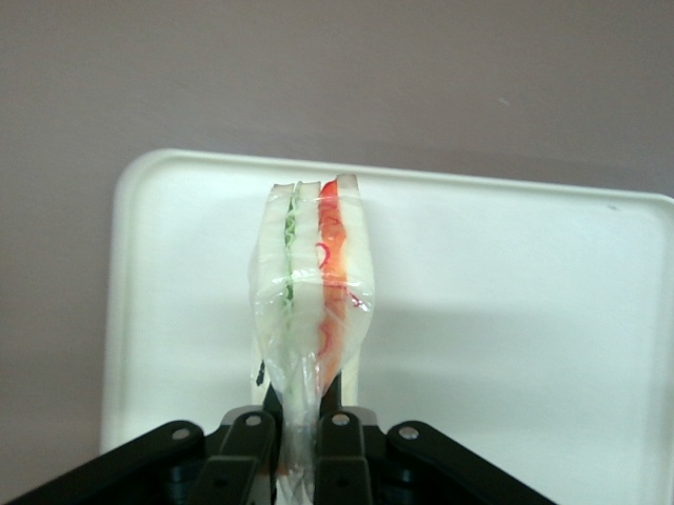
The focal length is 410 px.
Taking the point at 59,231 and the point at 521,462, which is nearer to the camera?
the point at 59,231

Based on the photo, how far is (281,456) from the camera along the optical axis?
129mm

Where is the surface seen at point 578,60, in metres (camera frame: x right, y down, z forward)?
(0.162, -0.134, 0.275)

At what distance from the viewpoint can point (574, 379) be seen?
0.281 m

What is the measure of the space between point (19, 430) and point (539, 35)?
16.87 inches

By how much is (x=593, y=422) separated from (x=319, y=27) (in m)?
0.326

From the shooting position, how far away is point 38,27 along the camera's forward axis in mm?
254

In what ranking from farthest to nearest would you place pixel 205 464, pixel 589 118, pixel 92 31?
pixel 589 118, pixel 92 31, pixel 205 464

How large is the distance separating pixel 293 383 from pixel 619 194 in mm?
260

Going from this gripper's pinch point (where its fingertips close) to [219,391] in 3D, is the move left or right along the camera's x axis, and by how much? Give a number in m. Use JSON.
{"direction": "left", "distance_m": 0.066}

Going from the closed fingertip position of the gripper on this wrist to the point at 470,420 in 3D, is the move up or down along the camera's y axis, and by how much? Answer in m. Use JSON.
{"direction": "down", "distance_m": 0.059}

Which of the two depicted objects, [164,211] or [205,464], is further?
[164,211]

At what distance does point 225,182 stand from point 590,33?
0.264m

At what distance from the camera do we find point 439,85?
0.269m

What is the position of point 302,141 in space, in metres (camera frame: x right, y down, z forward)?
(-0.024, -0.076, 0.265)

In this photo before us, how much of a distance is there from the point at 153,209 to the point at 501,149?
0.759ft

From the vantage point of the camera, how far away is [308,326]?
14.7 centimetres

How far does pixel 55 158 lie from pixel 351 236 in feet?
0.690

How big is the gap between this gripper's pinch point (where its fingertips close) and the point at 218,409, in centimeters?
13.2

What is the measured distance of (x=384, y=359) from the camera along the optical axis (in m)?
0.273

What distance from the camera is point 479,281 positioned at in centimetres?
27.5

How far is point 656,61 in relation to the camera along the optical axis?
278mm

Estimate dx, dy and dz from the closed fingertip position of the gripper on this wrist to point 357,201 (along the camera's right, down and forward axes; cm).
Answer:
(2.0, -7.9, 2.6)

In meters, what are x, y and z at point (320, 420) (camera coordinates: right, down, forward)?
(-0.006, 0.047, 0.118)

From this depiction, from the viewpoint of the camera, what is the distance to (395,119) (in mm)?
268

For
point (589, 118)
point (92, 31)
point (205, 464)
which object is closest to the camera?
point (205, 464)

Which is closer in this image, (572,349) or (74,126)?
(74,126)
